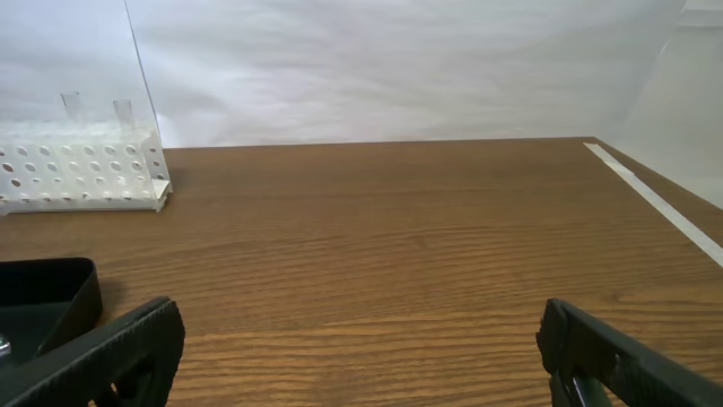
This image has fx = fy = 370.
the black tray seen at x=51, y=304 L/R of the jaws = Left.
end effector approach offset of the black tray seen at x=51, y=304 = 5 inches.
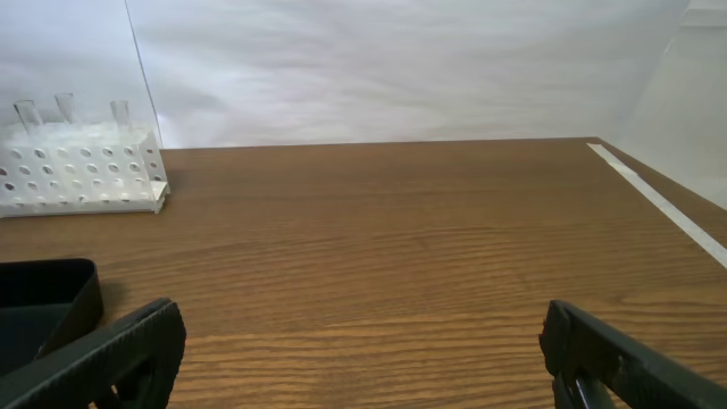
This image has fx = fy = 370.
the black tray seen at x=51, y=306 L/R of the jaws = Left.
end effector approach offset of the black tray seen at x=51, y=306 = 5 inches.
